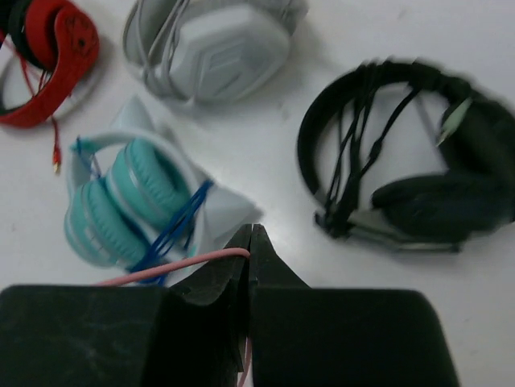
### To push the red headset away from the headphones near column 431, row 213, which side of the red headset does my hand go on, right or left, from the camera's view?
right

### If the headphones's image x-coordinate (increasing rightward) were mistakenly reported using the red headset's, would the value be too large or too small?
too small

### Leaving out the nearer of the red headset and the headphones to the camera, is the headphones the one left?
no

### Adding atmospheric haze in post, where far objects fade toward gray, which of the red headset or the headphones would keep more of its original color?
the headphones

### Mirror this picture across its horizontal midline: is the blue ear cup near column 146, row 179 now right or left of centre?
left

